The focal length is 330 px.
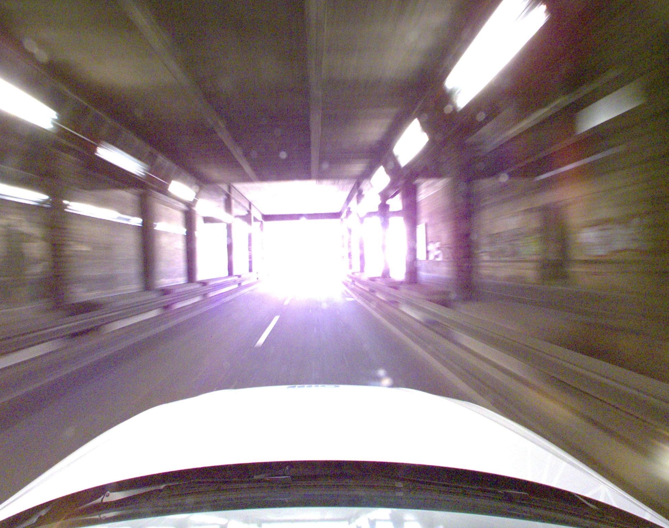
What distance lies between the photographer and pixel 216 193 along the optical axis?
21516 millimetres

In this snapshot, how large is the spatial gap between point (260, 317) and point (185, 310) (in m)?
2.58

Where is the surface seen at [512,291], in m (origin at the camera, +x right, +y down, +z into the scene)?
(6.30, 0.96, 12.38)

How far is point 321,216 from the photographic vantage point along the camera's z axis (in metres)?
33.0

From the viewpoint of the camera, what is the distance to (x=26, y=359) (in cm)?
467

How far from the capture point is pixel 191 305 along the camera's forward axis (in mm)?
11017

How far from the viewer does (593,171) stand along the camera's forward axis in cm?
1110

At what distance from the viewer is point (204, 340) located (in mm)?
6569

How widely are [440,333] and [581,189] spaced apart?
9.04 m

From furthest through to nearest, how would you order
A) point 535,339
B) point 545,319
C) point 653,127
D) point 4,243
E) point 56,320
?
point 4,243, point 56,320, point 545,319, point 535,339, point 653,127

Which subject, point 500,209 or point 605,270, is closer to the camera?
point 605,270

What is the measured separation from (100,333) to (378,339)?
18.9ft

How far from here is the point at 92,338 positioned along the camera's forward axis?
6107 mm

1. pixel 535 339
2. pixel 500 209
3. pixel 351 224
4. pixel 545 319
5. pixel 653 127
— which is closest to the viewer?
pixel 653 127

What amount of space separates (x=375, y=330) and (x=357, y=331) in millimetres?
454

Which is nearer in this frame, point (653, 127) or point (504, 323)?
point (653, 127)

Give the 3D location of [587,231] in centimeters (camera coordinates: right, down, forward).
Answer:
(817, -104, 1148)

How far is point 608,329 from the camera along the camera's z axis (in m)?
6.00

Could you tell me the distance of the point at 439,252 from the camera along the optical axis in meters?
24.1

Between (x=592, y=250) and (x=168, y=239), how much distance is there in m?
24.4

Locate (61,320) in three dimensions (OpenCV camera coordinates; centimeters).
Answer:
(-470, 96, 530)

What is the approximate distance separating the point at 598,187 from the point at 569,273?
2.91 m

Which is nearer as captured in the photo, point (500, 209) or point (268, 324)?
point (268, 324)
